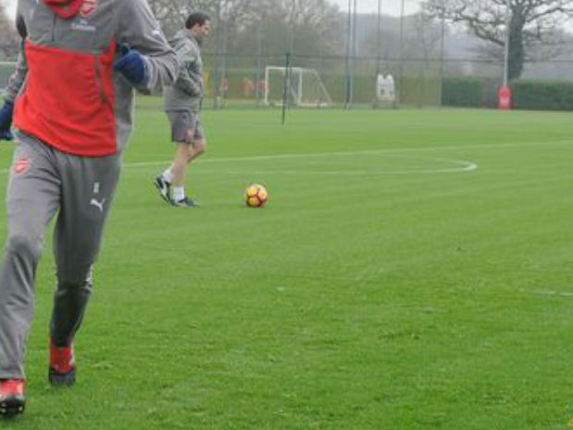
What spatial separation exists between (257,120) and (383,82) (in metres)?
28.6

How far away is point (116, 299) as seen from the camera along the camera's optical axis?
937 cm

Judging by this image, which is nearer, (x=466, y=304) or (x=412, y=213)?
(x=466, y=304)

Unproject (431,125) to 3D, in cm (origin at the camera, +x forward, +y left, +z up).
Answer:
(4772, -459, 282)

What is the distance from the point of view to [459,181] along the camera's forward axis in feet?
68.9

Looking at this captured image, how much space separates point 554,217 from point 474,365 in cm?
867

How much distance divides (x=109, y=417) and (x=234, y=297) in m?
3.42

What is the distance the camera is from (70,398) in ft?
21.4

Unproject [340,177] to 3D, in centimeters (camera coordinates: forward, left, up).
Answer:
(2098, -75, 52)

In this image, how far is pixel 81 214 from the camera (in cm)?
650

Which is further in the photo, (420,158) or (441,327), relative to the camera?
(420,158)

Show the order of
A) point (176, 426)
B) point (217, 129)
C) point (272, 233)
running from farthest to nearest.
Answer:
point (217, 129) > point (272, 233) > point (176, 426)

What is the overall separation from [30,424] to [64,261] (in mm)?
893

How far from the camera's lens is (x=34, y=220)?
245 inches

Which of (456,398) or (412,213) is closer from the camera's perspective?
(456,398)

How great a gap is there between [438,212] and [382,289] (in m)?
5.90

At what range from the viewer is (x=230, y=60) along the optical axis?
61.5m

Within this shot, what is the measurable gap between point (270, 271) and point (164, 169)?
11.0 m

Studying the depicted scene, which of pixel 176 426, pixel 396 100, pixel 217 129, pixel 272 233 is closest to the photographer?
pixel 176 426

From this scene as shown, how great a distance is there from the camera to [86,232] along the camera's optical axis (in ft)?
21.5

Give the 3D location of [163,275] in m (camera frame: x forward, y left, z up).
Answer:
(10.49, 0.85, -0.42)

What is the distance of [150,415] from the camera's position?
6223mm

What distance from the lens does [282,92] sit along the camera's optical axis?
65.9 metres
